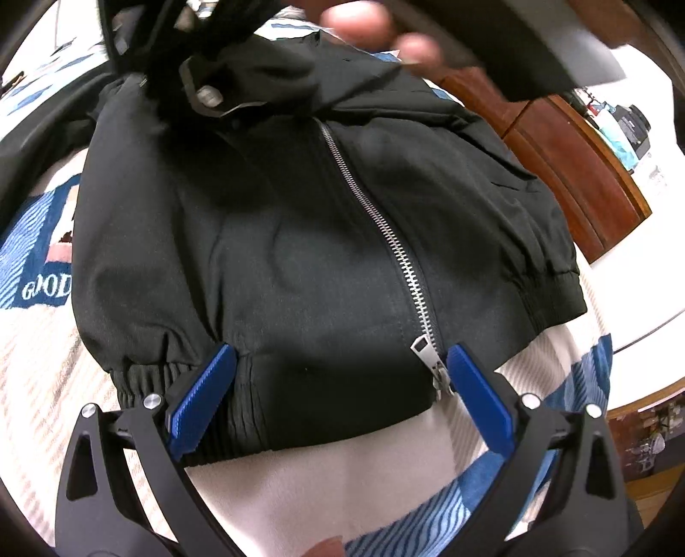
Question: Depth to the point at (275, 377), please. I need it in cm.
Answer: I'd estimate 10.8 cm.

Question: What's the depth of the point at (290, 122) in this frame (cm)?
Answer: 19.9 cm, roughly.

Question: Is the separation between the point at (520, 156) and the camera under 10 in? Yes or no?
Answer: no

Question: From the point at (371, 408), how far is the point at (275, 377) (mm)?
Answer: That's roughly 47 mm.

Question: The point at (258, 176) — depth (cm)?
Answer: Around 15.9 cm.

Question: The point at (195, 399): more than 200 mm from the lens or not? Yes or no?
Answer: no

